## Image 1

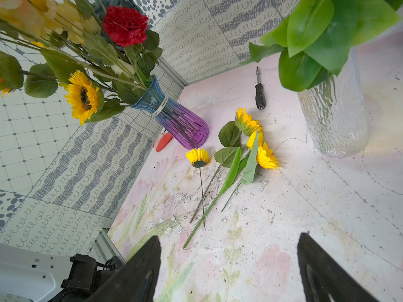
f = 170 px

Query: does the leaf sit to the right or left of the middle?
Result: Right
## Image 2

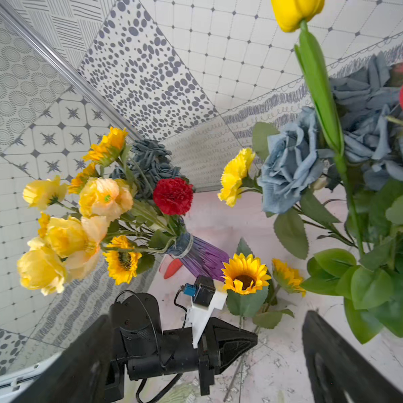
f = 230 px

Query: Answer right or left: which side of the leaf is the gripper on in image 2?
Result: Left
